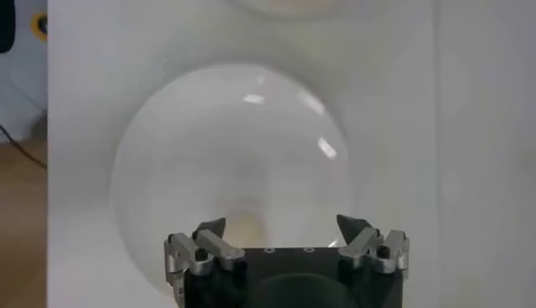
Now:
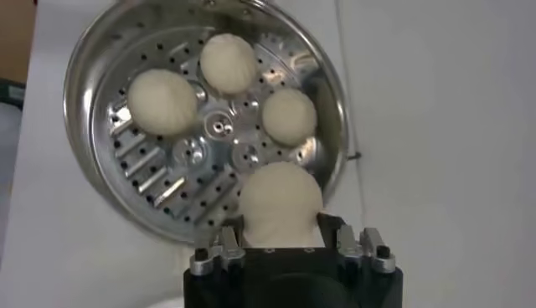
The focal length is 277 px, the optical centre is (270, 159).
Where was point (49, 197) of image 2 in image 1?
out of view
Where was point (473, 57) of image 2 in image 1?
out of view
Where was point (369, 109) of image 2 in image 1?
out of view
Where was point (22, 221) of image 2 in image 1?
out of view
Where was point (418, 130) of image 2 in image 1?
out of view
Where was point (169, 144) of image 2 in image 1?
out of view
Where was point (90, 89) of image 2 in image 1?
out of view
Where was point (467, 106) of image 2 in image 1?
out of view
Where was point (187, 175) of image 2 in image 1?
out of view
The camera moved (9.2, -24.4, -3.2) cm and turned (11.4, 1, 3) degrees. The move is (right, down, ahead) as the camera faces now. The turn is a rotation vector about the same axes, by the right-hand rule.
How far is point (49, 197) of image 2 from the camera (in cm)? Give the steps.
In image 1: out of view, so can't triangulate
Estimated depth ~ 39.8 cm
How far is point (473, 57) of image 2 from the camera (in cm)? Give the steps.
In image 1: out of view, so can't triangulate
Estimated depth ~ 38.5 cm
